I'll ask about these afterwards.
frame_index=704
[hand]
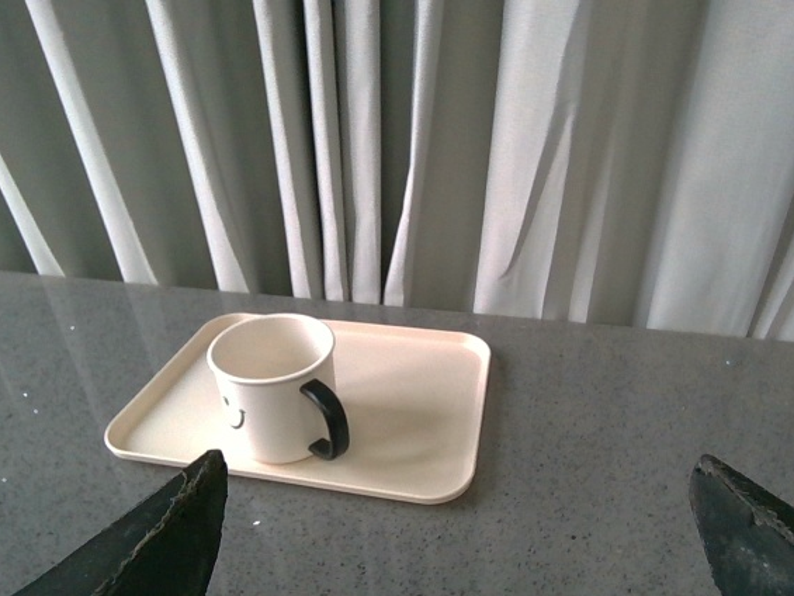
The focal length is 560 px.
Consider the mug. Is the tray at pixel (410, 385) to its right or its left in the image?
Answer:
right
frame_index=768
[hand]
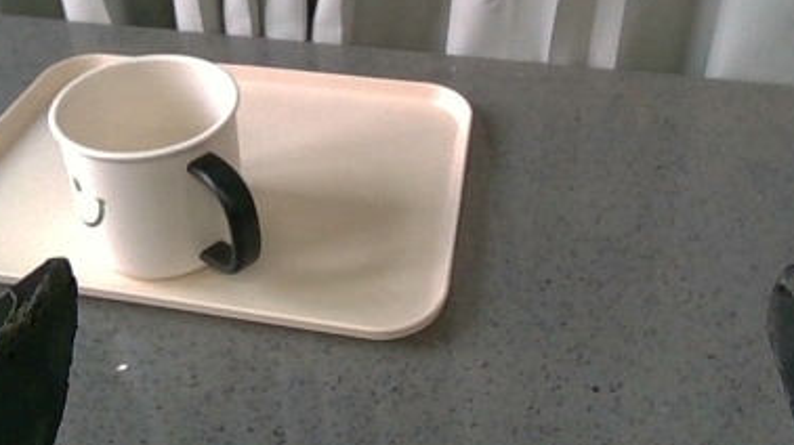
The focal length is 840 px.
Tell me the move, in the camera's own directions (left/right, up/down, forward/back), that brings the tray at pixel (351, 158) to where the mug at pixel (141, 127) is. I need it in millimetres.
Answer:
left 118 millimetres, then up 22 millimetres, then back 58 millimetres
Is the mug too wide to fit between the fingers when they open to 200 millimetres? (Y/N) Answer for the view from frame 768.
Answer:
N
